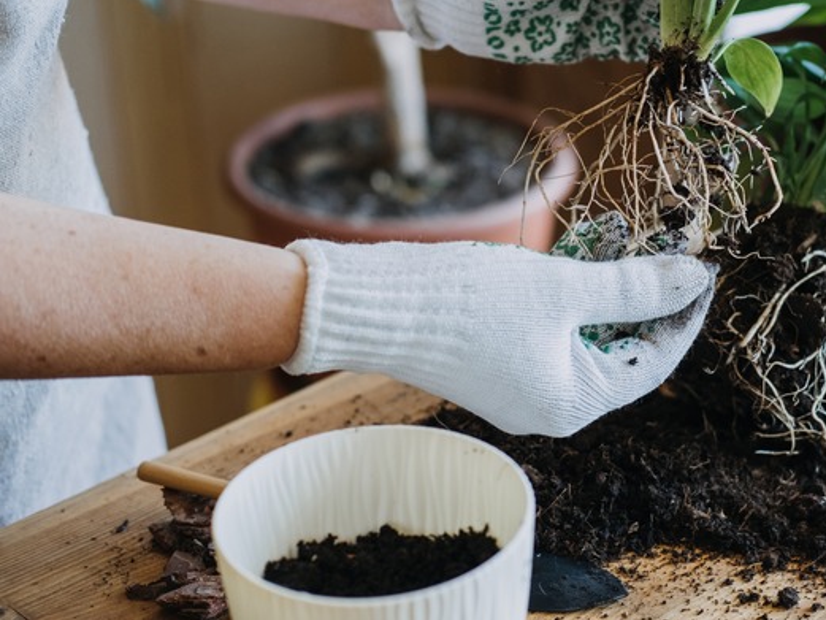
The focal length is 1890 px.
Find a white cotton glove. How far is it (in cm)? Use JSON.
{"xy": [500, 325], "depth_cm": 83.3}
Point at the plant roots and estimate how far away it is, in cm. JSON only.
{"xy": [663, 157], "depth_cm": 93.9}
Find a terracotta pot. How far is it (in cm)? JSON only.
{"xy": [419, 227], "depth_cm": 149.7}
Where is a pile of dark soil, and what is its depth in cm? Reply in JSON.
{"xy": [739, 459], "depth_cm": 97.1}
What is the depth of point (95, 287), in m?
0.784
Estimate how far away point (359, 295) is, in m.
0.811
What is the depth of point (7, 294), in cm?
77.4
